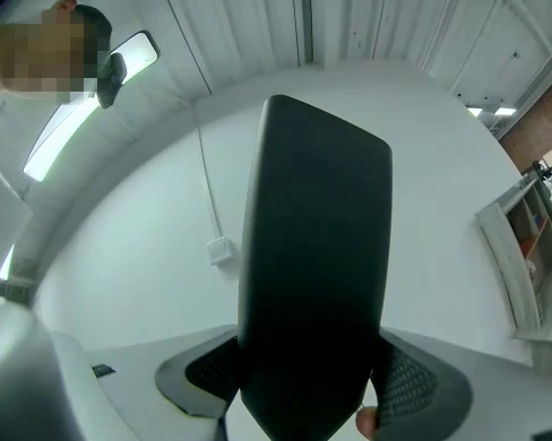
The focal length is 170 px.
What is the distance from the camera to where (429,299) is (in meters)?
0.429

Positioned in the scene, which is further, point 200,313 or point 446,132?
point 446,132

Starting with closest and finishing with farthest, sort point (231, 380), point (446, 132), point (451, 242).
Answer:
point (231, 380), point (451, 242), point (446, 132)

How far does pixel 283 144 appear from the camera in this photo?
0.082 meters

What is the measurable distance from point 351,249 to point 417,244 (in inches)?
26.53

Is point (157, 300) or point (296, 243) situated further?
point (157, 300)

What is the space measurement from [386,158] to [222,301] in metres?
0.680

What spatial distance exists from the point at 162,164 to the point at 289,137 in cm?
118.6

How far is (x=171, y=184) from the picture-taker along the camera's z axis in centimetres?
88.7

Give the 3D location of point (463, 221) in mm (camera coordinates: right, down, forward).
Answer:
(826, -22, 489)

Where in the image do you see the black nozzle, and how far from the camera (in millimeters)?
[313, 285], 75 millimeters

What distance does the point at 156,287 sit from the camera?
698 mm

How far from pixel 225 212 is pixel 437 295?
921 millimetres

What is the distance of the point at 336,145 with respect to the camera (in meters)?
0.085

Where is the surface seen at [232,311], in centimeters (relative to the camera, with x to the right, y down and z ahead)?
(-17.1, 33.0, 58.5)

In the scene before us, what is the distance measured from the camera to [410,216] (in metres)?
0.562

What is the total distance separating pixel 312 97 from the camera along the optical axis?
3.083ft

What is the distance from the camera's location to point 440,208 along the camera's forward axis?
1.769ft
